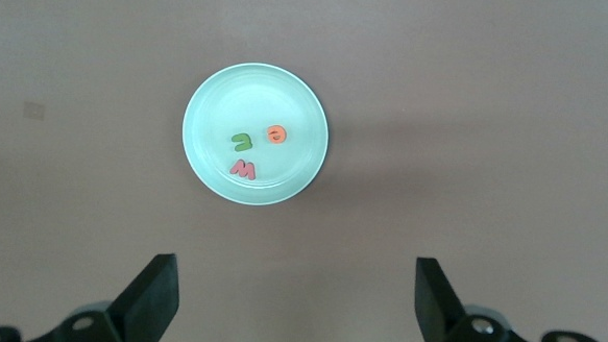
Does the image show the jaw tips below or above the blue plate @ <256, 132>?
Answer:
The jaw tips appear below the blue plate @ <256, 132> in the image.
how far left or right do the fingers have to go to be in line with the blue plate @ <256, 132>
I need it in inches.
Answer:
Lining my fingers up with the blue plate @ <256, 132> takes a sideways move of 3.4 in to the left.
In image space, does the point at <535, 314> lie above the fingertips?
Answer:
No.
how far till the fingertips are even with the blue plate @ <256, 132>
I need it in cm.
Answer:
The gripper's remaining advance to be level with the blue plate @ <256, 132> is 40.9 cm.
